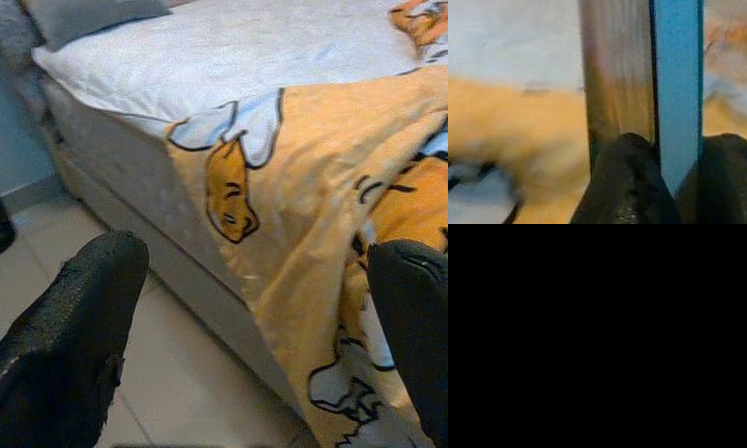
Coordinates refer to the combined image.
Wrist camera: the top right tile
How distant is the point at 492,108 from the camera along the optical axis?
386 millimetres

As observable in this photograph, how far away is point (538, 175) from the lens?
318 millimetres

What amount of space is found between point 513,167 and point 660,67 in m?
0.257

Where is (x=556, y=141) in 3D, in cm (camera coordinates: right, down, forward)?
(-3.0, 2.3, 32.5)

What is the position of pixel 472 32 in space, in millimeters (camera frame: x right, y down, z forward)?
(-192, -124, 671)

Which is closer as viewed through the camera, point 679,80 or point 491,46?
point 679,80

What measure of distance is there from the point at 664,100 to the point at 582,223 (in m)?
0.026

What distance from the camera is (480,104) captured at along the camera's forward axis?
1.331ft

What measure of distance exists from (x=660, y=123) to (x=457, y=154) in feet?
0.855

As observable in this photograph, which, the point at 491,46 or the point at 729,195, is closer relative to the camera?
the point at 729,195

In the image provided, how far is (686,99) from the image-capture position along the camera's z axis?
7.7 cm

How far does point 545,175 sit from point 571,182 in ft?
0.066

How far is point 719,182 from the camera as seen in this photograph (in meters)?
0.072

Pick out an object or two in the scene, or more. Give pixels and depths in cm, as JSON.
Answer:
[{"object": "book", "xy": [646, 12], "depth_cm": 7.7}]

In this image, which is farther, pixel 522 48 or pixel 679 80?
pixel 522 48

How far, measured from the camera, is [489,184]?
1.023 ft

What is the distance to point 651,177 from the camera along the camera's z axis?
0.074 metres

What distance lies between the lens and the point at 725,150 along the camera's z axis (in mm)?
78
